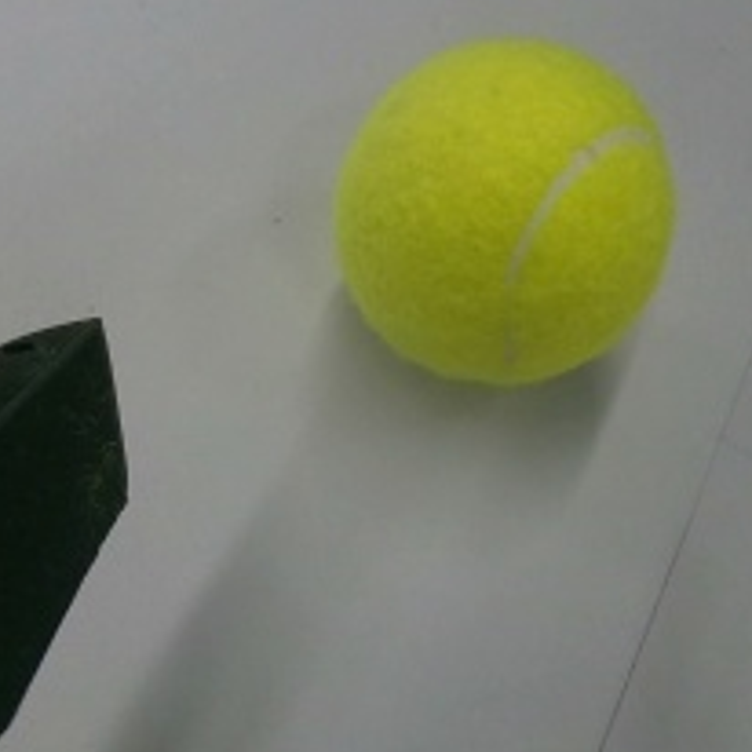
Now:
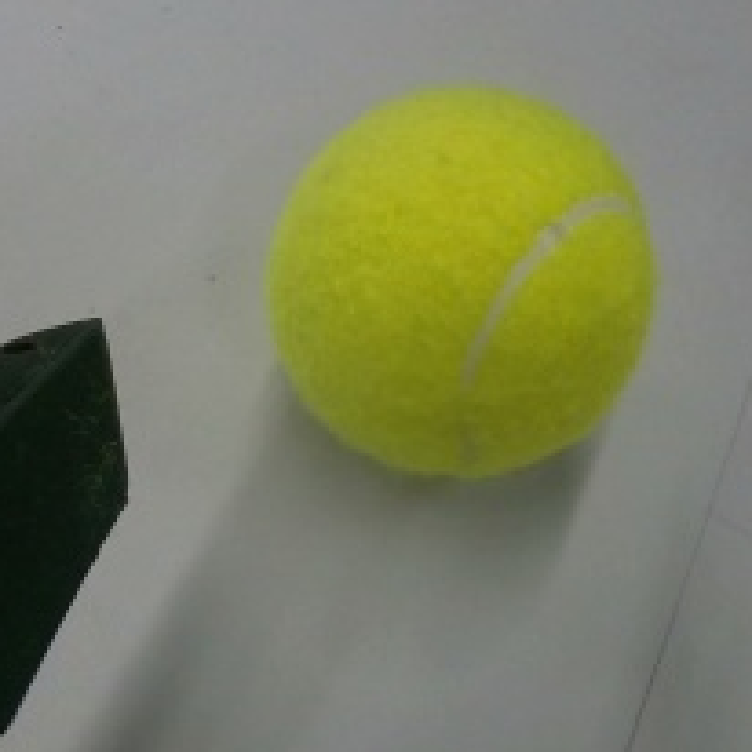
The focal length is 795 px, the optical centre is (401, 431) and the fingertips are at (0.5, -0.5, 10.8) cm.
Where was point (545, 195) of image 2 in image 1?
[580, 122]
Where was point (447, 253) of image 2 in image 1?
[496, 168]
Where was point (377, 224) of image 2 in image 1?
[437, 145]
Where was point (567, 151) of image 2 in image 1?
[600, 87]
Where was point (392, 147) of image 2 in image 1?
[450, 83]
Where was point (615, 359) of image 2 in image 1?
[639, 270]
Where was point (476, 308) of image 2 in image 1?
[520, 216]
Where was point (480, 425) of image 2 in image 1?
[521, 322]
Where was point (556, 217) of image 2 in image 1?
[590, 140]
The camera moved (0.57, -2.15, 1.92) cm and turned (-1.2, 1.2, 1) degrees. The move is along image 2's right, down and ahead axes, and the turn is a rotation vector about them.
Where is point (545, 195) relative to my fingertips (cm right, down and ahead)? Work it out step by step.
In image 1: (580, 122)
Lens distortion: small
Corrected for the turn = (580, 122) rotated by (1.2, -1.2, -1) degrees = (558, 101)
Disparity in y = 101 - 195 = -94 px
Pixels from centre = 101 - 431 = -330 px
Depth = (focal length · move down - pixels from centre · move ahead) / disparity = (795 · (-2.15) - (-330) · 1.92) / (-94) = (-1709.25 - (-633.6)) / (-94) = -1075.65 / (-94) = 11.4 cm
Right of the camera = (x - centre x) · depth / focal length = (545 - 401) · 11.4 / 795 = 2.1 cm
Down from the camera = (y - centre y) · depth / focal length = (195 - 431) · 11.4 / 795 = -3.4 cm
From the fingertips = (right, down, depth) - fingertips = (2.1, -3.4, 11.4) - (0.5, -0.5, 10.8) = (1.6, -2.9, 0.6) cm
Would the fingertips close on that exact spot? no
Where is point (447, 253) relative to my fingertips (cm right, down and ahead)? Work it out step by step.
In image 1: (496, 168)
Lens distortion: small
Corrected for the turn = (496, 168) rotated by (1.2, -1.2, -1) degrees = (475, 149)
Disparity in y = 149 - 253 = -104 px
Pixels from centre = 149 - 431 = -282 px
Depth = (focal length · move down - pixels from centre · move ahead) / disparity = (795 · (-2.15) - (-282) · 1.92) / (-104) = (-1709.25 - (-541.44)) / (-104) = -1167.81 / (-104) = 11.2 cm
Right of the camera = (x - centre x) · depth / focal length = (447 - 401) · 11.2 / 795 = 0.6 cm
Down from the camera = (y - centre y) · depth / focal length = (253 - 431) · 11.2 / 795 = -2.5 cm
From the fingertips = (right, down, depth) - fingertips = (0.6, -2.5, 11.2) - (0.5, -0.5, 10.8) = (0.1, -2.0, 0.4) cm
Would the fingertips close on that exact spot? no
